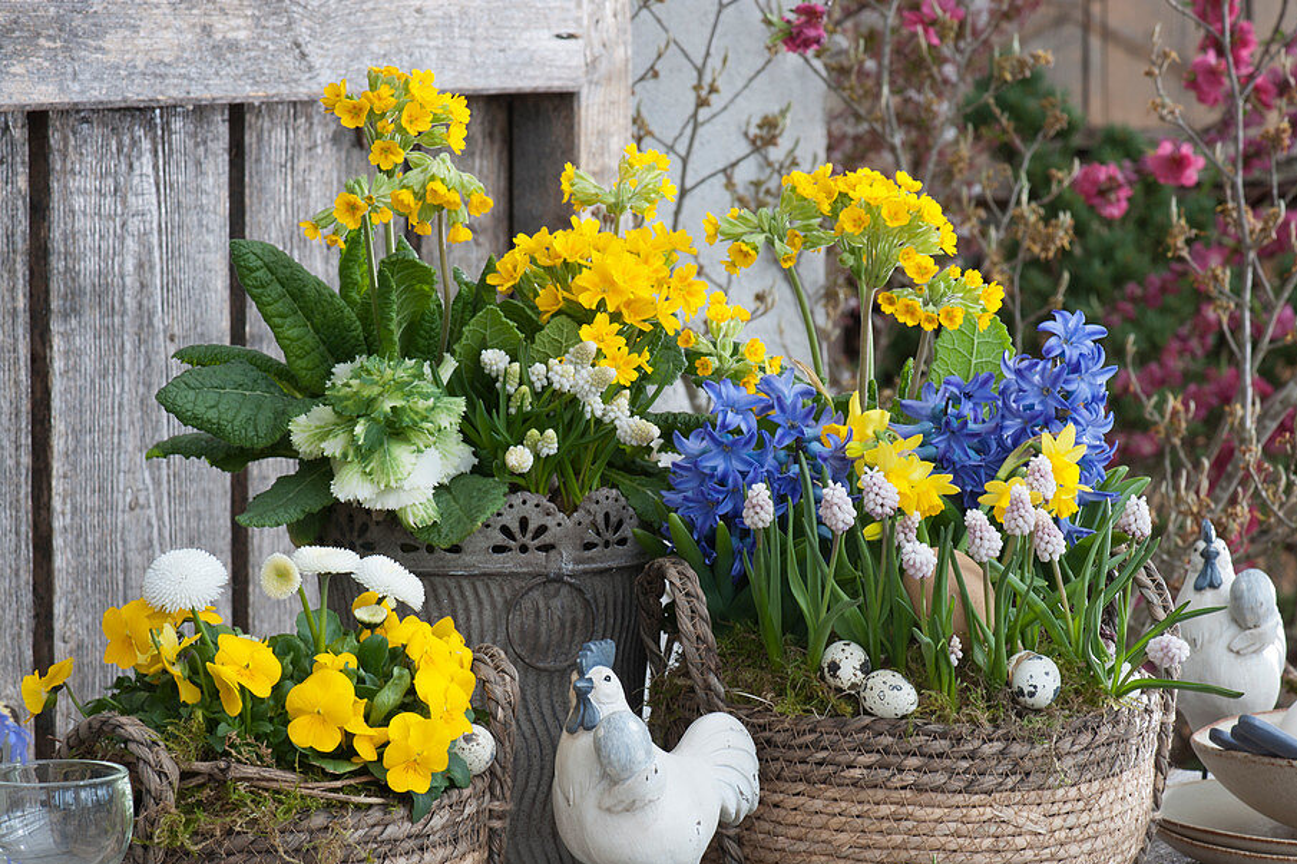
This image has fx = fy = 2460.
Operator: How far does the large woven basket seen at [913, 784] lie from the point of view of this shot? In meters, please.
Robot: 1.30
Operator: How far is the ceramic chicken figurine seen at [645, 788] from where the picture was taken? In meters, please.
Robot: 1.24
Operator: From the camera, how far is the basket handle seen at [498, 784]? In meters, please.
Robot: 1.30
